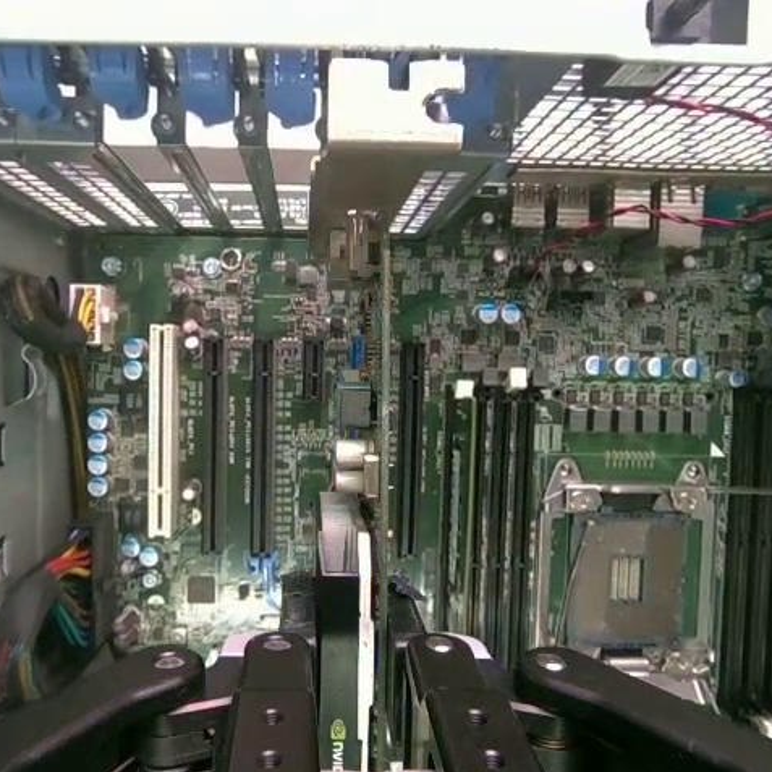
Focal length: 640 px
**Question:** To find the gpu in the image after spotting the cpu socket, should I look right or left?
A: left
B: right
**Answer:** A

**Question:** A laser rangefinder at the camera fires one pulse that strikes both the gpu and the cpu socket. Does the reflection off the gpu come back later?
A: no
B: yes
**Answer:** A

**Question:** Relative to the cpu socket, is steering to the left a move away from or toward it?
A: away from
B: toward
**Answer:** A

